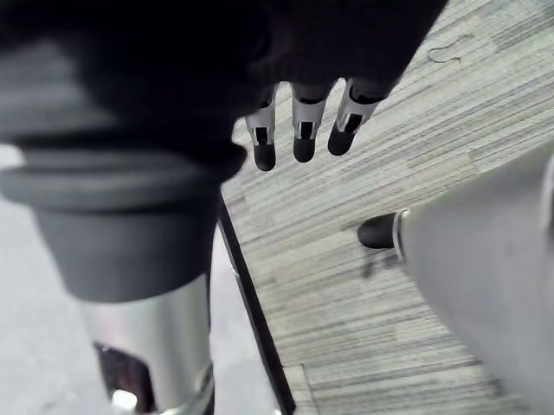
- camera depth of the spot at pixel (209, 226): 0.08 metres
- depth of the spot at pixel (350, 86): 0.11 metres
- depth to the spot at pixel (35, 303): 0.36 metres
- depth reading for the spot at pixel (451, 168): 0.56 metres
